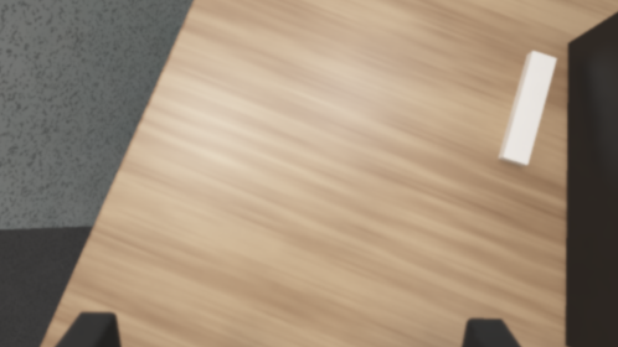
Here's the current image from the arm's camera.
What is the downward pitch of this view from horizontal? roughly 83°
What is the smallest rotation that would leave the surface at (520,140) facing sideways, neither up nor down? roughly 90°
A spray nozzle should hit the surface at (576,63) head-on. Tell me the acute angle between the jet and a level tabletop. roughly 0°
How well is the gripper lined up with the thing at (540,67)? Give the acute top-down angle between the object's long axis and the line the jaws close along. roughly 73°
